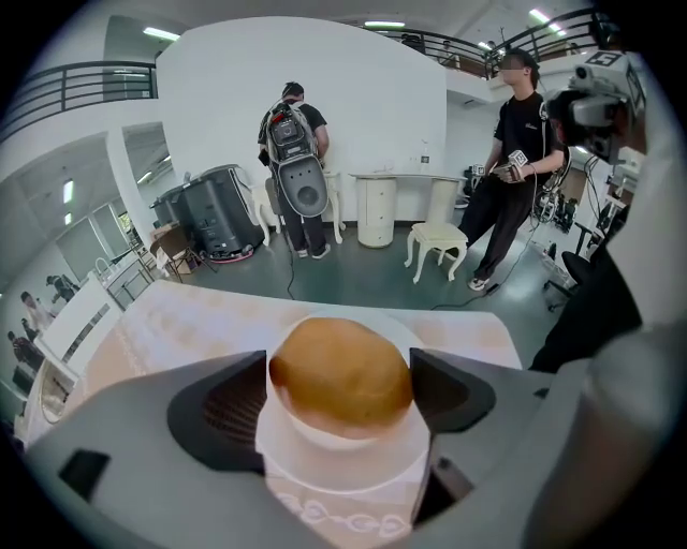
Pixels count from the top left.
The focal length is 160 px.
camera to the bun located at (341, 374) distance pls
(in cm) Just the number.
7.8
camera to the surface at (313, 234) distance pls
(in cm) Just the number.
151.9
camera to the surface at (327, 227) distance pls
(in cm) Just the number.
215.3
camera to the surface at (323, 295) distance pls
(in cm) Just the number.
126.7
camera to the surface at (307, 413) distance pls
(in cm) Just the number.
7.4
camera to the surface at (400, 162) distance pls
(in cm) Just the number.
158.7
